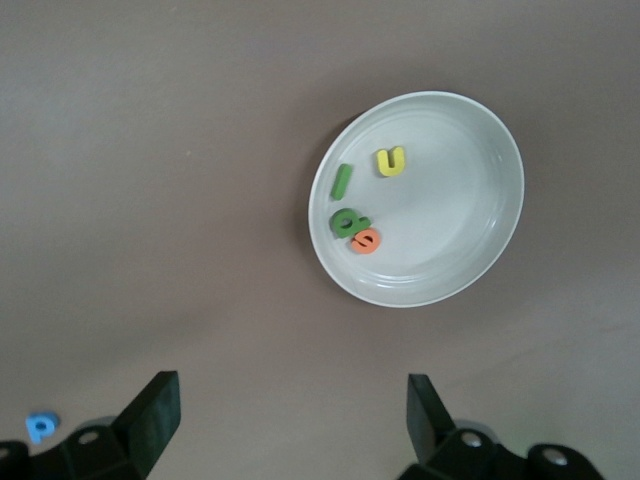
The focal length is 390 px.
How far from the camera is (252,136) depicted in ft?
1.06

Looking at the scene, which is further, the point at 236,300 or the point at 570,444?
the point at 570,444

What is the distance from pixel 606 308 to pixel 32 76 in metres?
0.61

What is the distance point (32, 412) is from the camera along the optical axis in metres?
0.39

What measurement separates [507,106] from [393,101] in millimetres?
117

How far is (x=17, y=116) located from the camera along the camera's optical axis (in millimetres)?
292

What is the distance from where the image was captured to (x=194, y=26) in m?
0.29

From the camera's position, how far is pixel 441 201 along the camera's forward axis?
0.36 m

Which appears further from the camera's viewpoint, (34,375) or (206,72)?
(34,375)

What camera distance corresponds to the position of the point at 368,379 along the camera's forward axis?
440 mm

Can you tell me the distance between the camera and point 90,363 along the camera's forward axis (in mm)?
380

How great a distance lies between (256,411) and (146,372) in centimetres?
12.7

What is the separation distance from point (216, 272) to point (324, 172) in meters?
0.14

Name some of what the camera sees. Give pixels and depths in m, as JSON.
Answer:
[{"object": "round cream-beige plate", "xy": [479, 251], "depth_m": 0.381}]

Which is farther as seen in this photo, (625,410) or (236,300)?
(625,410)

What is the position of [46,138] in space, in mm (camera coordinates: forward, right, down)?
(300, -216, -81)

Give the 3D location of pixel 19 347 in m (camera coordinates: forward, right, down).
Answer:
(0.363, -0.287, 0.100)

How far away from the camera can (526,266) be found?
1.348ft
